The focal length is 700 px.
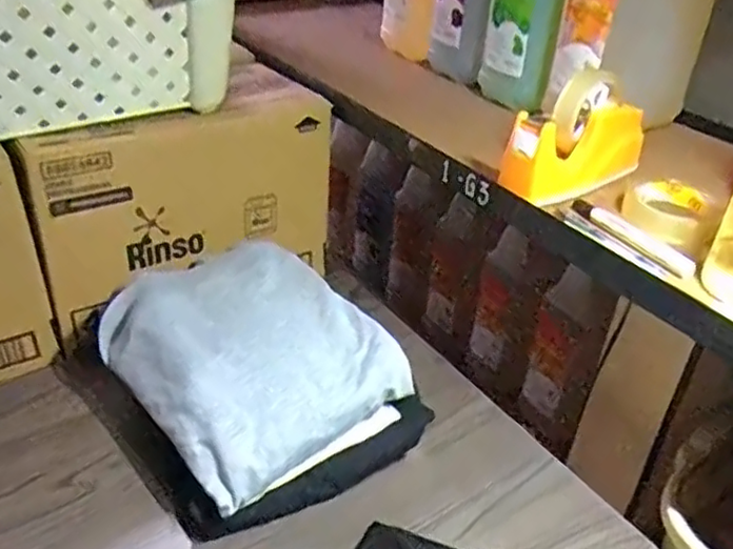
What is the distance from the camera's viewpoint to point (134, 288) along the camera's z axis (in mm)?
818

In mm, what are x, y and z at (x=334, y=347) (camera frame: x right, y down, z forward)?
(-35, 79, 758)

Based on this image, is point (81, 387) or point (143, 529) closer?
point (143, 529)

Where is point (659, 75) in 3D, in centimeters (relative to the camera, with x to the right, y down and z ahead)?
(37.6, -25.6, 89.8)

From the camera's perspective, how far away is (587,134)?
29.86 inches

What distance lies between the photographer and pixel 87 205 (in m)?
0.83

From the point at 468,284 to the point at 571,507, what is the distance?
0.50 meters

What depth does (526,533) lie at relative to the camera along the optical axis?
2.389ft

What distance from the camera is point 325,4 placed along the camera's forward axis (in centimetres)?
148.1

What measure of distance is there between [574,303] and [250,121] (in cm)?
52.9

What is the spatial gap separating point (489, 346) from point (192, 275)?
547 millimetres

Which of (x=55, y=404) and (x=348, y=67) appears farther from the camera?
(x=348, y=67)

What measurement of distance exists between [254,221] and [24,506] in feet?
1.47

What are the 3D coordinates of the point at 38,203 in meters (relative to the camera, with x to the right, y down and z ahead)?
(-0.370, -0.080, 0.791)

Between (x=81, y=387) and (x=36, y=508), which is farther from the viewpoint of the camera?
(x=81, y=387)

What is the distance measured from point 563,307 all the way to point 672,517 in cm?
39.8

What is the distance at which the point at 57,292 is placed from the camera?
2.834ft

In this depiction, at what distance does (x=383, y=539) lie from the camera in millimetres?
696

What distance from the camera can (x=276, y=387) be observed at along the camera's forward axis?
28.35 inches

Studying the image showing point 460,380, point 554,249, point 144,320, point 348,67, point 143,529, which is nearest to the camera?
point 143,529

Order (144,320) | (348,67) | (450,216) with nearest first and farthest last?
1. (144,320)
2. (450,216)
3. (348,67)

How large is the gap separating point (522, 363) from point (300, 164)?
1.584 ft

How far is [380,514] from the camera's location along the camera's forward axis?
0.72 metres
